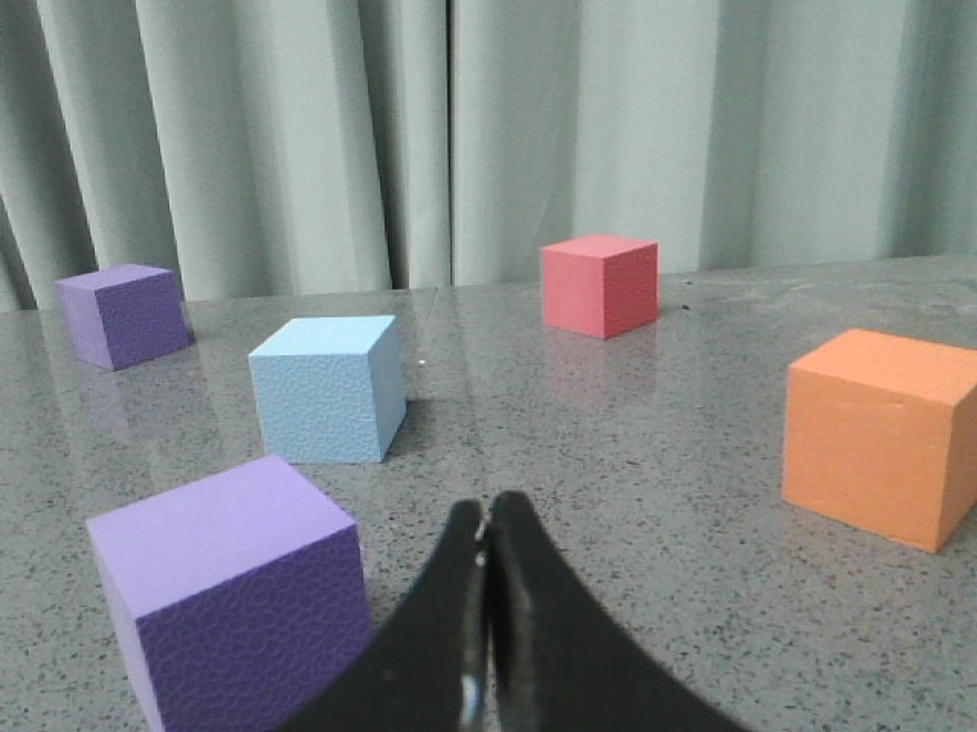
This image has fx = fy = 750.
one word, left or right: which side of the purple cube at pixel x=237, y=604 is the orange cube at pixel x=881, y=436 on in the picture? right
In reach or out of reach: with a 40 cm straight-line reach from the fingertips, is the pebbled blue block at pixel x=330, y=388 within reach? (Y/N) Y
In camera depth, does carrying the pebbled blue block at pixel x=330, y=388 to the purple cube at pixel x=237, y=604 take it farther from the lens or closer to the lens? closer
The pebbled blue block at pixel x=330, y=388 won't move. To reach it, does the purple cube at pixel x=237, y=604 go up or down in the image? up
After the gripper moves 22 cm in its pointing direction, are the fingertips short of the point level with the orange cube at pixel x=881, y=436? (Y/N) N
